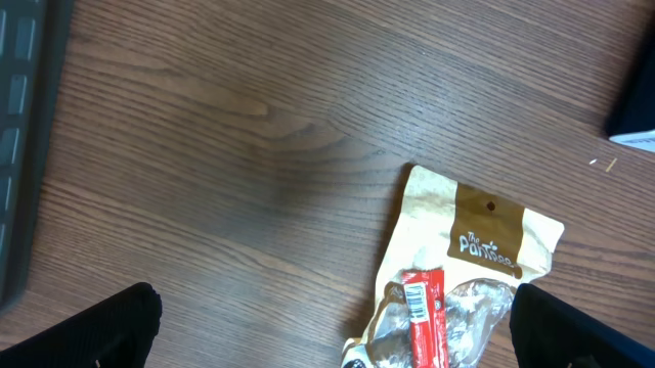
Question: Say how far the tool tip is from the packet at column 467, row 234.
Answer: It measures 20.1 cm.

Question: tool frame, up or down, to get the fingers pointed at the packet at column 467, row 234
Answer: Shift down.

